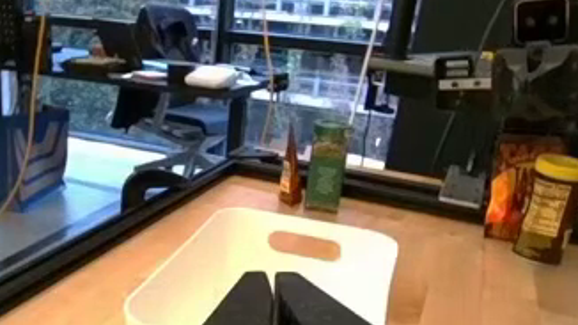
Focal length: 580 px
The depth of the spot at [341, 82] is 3.62 m.
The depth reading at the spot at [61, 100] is 3.35 m.
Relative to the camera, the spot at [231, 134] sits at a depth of 2.54 m.
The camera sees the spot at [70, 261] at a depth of 0.49 m.
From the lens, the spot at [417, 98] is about 1.15 m away.
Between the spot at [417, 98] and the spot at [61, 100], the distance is 2.75 m.
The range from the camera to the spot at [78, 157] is 3.70 m.
